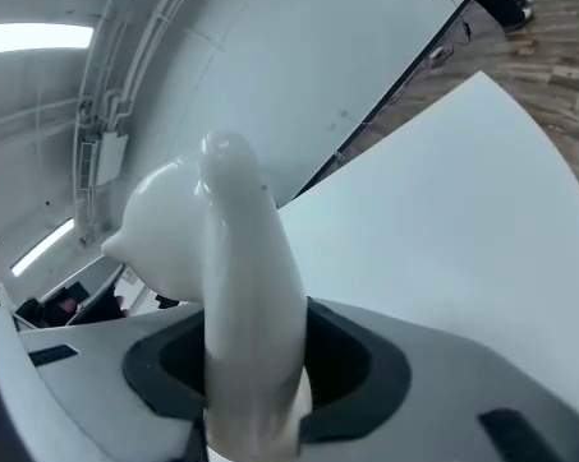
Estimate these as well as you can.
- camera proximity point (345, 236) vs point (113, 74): Point (345, 236)
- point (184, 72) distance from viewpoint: 1.76 metres
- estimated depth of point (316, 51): 1.67 metres
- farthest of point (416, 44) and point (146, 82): Point (146, 82)
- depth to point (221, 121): 2.20 metres
